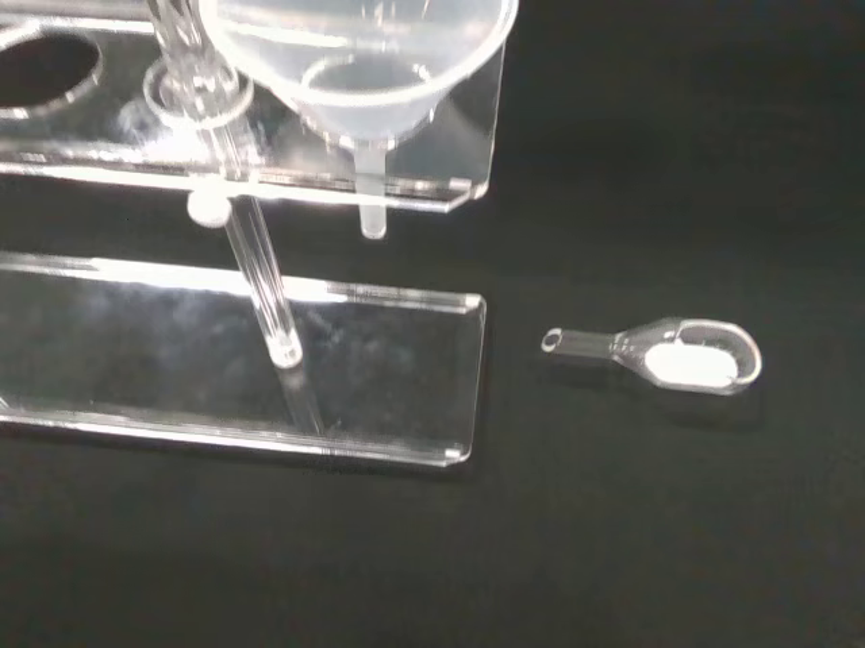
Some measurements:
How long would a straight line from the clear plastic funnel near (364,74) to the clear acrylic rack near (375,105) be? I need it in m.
0.045 meters
